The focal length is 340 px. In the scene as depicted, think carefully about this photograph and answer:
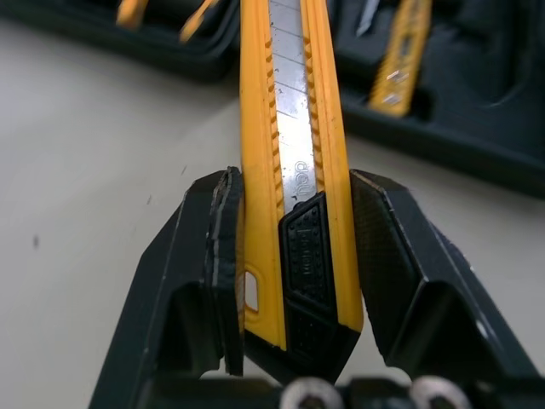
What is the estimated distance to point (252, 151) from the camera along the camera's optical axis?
0.10 metres

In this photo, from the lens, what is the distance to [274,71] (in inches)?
4.17

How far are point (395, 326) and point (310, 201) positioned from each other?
39 mm

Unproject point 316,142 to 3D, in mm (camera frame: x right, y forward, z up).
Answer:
(13, 99, 18)

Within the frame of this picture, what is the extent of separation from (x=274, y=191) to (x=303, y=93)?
3.4 cm

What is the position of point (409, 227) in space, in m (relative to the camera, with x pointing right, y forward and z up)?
(0.026, 0.064, -0.004)

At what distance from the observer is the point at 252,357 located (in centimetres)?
8.4

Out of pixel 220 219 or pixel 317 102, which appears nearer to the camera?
pixel 220 219

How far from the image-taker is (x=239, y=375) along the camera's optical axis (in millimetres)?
67

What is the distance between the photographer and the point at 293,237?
8.8 cm

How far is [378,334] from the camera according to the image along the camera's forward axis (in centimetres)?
7.2

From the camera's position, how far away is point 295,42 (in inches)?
4.31

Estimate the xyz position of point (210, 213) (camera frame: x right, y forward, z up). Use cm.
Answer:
(-1.2, 6.8, -0.2)

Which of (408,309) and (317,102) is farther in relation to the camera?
(317,102)

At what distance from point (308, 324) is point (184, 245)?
0.122 ft

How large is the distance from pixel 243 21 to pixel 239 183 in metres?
0.07

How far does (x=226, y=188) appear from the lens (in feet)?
0.26

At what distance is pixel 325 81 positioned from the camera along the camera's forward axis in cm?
10.5

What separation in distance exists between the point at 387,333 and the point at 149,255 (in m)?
0.05
